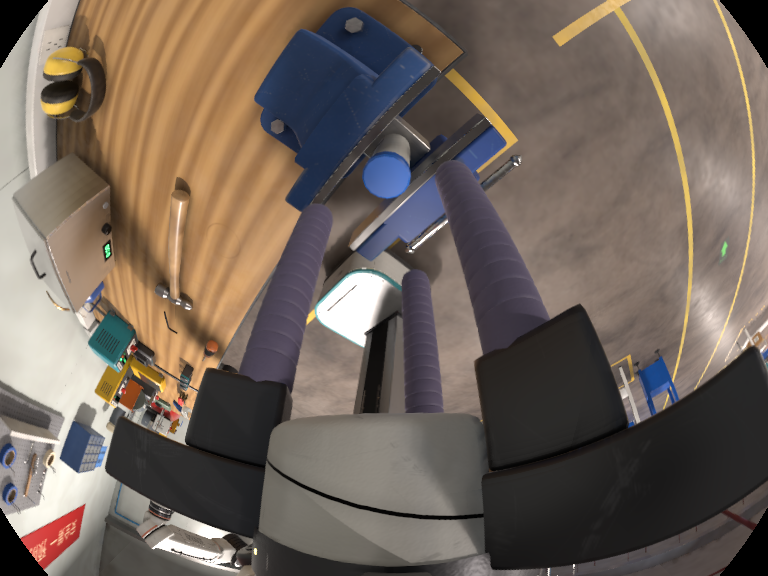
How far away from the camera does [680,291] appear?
48.19 inches

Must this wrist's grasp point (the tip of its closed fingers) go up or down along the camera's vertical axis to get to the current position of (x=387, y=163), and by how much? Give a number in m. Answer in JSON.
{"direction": "up", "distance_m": 0.040}

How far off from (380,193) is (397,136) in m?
0.073

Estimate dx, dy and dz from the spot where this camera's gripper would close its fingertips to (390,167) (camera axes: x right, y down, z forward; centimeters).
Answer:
(-0.2, -3.8, 1.2)

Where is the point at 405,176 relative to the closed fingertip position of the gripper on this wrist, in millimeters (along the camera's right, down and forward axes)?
(8, -33, 15)

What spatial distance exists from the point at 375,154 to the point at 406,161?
0.78 inches

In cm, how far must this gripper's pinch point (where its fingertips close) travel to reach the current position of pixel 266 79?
18.0

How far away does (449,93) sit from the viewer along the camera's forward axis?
2.612 feet

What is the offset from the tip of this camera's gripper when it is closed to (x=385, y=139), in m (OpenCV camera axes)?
(-0.004, -0.082, 0.050)

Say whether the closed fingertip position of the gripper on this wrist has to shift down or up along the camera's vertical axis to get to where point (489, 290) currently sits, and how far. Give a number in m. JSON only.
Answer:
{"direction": "down", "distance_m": 0.035}

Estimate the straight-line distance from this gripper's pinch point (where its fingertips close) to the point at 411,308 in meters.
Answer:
0.046

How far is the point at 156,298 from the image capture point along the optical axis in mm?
515

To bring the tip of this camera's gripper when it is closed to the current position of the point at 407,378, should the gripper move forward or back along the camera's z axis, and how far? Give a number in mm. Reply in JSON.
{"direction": "back", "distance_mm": 24}

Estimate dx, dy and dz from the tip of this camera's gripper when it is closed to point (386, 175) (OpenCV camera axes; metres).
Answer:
(-0.004, -0.034, 0.016)

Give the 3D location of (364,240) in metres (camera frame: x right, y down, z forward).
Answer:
(-0.015, -0.038, 0.208)

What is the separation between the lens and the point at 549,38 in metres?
0.545

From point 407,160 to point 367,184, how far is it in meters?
0.033

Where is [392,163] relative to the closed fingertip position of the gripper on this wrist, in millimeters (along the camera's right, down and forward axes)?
(0, -40, 10)

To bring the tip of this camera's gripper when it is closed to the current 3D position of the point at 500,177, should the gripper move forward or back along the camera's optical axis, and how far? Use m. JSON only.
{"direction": "forward", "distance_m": 0.091}

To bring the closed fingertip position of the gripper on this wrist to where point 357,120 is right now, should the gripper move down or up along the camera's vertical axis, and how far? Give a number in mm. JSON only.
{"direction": "up", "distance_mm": 71}
